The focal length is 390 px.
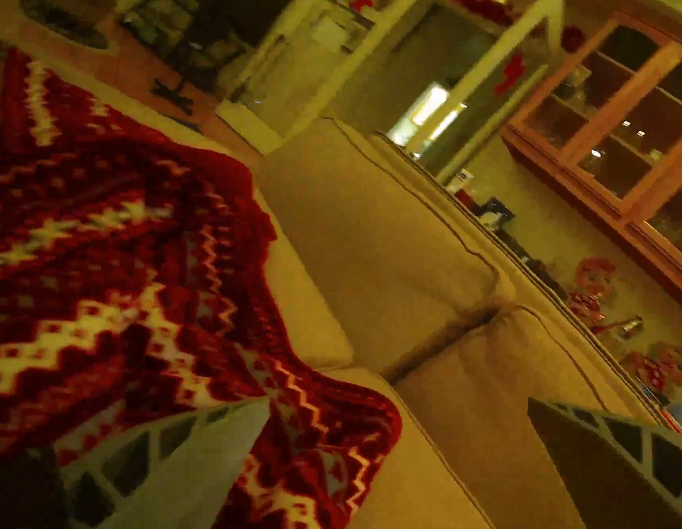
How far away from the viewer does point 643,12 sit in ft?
5.43

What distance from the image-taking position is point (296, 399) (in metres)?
0.29

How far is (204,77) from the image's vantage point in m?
3.97

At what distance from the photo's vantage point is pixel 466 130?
7.370 feet

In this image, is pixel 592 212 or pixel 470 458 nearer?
pixel 470 458

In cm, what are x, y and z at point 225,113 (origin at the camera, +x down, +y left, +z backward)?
(-142.4, 110.0, -375.5)

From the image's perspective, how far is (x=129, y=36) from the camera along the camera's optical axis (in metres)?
3.82

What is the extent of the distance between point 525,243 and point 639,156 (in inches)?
29.59

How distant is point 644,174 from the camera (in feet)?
5.17

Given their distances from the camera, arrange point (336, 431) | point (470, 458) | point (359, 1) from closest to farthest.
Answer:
point (336, 431) → point (470, 458) → point (359, 1)

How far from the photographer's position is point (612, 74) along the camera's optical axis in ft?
5.80

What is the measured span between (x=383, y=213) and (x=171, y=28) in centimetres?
455.2

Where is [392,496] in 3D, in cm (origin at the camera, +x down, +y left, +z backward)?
(22.0, -4.5, -34.2)

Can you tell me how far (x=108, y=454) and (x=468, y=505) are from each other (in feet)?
1.47

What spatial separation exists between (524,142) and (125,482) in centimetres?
229.9

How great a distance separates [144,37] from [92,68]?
1.74m

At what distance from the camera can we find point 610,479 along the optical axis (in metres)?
0.06

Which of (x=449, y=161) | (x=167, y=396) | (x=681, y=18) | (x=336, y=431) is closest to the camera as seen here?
(x=167, y=396)

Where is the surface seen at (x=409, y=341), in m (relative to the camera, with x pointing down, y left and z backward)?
(0.126, -0.109, -0.628)

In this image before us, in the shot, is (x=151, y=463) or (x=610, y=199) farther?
(x=610, y=199)

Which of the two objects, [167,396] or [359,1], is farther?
[359,1]

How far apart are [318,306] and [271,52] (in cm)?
372.2

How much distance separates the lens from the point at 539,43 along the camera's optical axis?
1.94 m
